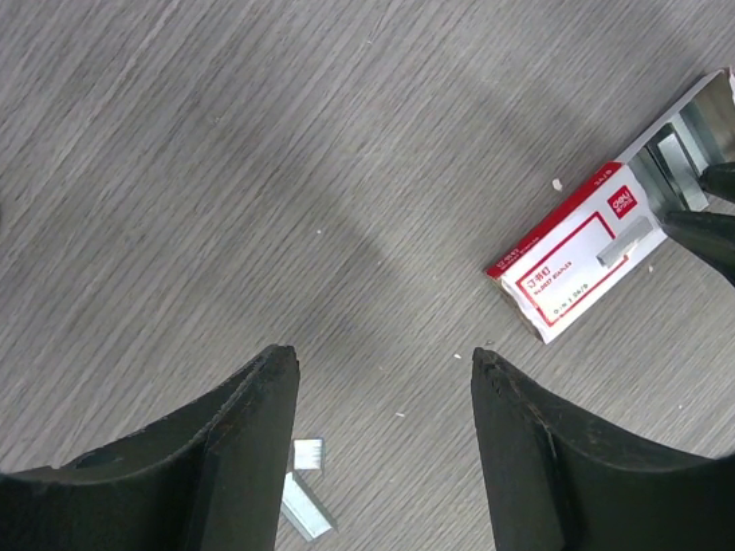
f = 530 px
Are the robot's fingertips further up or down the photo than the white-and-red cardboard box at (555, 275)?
down
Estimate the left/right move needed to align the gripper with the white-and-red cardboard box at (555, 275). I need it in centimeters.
right by 6.7
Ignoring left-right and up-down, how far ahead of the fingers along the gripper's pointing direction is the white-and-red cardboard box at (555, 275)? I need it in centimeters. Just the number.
5.6
